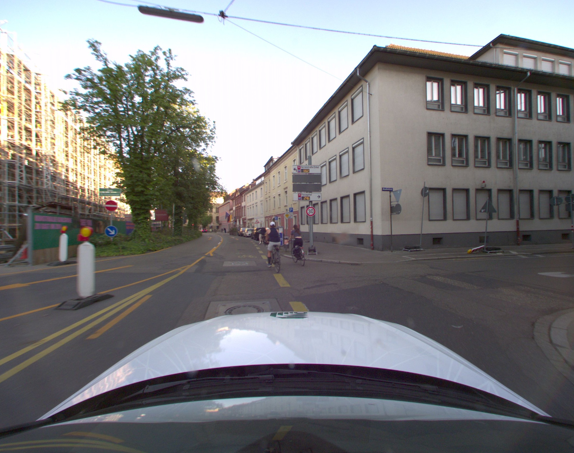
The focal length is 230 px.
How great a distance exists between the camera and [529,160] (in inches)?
633

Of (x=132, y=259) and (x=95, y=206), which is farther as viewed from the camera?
(x=95, y=206)

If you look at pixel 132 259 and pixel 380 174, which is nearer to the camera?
pixel 132 259

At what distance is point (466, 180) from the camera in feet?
48.4

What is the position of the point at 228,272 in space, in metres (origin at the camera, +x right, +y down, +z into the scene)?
(-1.99, 1.54, 7.76)

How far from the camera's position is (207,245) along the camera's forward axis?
19.3 m

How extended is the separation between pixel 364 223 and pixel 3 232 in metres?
31.5

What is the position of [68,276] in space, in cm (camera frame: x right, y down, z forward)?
(-664, 149, 688)

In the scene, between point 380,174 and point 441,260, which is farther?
point 380,174

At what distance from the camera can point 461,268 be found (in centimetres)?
796

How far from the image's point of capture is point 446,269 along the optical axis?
7.87 m

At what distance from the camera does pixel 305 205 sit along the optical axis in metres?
25.5

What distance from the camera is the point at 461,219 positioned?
1460 centimetres

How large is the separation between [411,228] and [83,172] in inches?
2096

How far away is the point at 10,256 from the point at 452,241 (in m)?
23.3

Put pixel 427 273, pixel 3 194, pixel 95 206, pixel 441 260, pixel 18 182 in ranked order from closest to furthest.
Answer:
pixel 427 273
pixel 441 260
pixel 3 194
pixel 18 182
pixel 95 206

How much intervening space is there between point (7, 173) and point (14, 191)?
6.67 feet

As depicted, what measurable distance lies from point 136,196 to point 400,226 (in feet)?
53.2

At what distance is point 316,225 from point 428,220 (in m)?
10.3

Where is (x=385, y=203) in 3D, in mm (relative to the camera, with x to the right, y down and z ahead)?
(5867, -1370, 13574)

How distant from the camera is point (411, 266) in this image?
8645 millimetres

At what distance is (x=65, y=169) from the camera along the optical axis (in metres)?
31.9

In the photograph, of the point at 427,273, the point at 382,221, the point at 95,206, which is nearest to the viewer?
the point at 427,273
